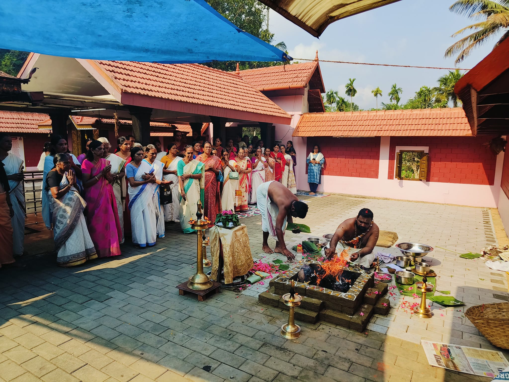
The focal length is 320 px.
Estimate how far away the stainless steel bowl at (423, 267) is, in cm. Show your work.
Edges: (414, 269), (430, 269)
Actual span ≈ 26.9 cm
Apparent span = 430 − 414 = 16 px
Depth = focal length × actual span / apparent span = 320 × 26.9 / 16 = 538.0 cm
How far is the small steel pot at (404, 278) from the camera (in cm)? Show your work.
Edges: (395, 275), (414, 275)
Actual span ≈ 30.4 cm
Apparent span = 414 − 395 = 19 px
Depth = focal length × actual span / apparent span = 320 × 30.4 / 19 = 512.0 cm
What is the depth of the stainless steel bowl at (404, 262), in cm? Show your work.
Edges: (395, 261), (411, 261)
Actual span ≈ 27.2 cm
Apparent span = 411 − 395 = 16 px
Depth = focal length × actual span / apparent span = 320 × 27.2 / 16 = 544.0 cm
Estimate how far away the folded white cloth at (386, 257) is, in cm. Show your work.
Edges: (375, 255), (395, 258)
Actual span ≈ 37.0 cm
Apparent span = √((395 − 375)² + (258 − 255)²) = 20 px
Depth = focal length × actual span / apparent span = 320 × 37.0 / 20 = 592.0 cm
